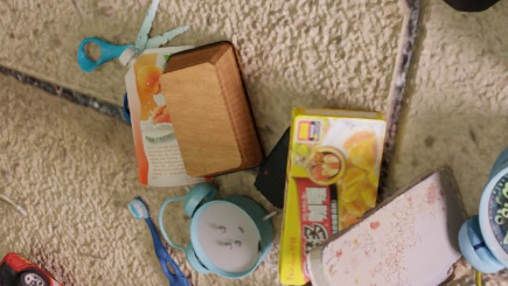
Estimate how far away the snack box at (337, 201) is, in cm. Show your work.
Edge pixels: (319, 109), (304, 284)
True size ≈ 14.7 cm
Size in the image = √((319 − 304)² + (284 − 109)²) = 176 px
Focal length ≈ 1070 px
Depth = focal length × true size ÷ size in the image = 1070 × 14.7 ÷ 176 = 89.4 cm
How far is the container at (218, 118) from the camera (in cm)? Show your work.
Edge pixels: (193, 47), (226, 174)
True size ≈ 11.2 cm
Size in the image = √((226 − 193)² + (174 − 47)²) = 131 px
Depth = focal length × true size ÷ size in the image = 1070 × 11.2 ÷ 131 = 91.5 cm
